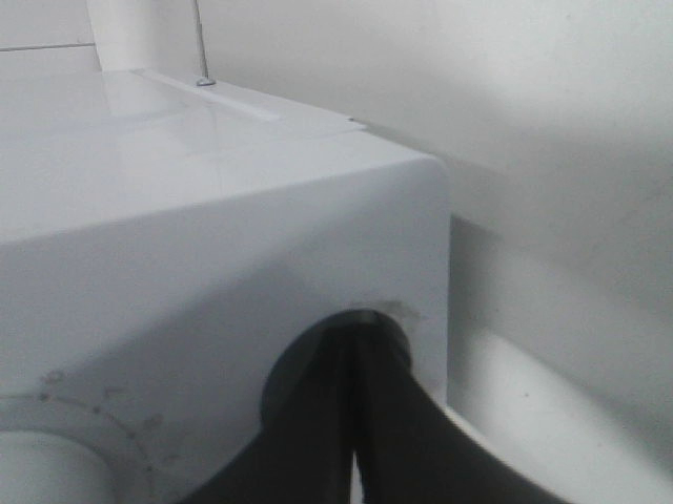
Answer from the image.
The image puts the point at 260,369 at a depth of ten centimetres.
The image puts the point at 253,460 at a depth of seven centimetres.
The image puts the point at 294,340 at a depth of ten centimetres.
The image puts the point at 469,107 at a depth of thirteen centimetres.
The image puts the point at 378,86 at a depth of sixteen centimetres.
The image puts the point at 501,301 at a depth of thirteen centimetres.
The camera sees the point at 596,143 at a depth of ten centimetres.
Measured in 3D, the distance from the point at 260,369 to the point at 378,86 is ten centimetres.
